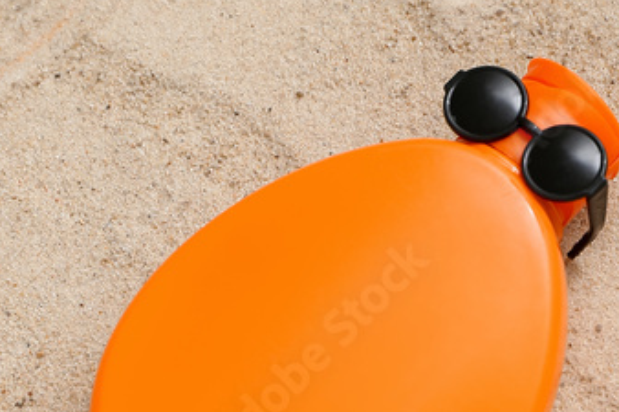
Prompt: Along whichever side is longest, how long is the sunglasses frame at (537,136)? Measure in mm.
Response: 57 mm

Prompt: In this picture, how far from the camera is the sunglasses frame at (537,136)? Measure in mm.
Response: 456 mm

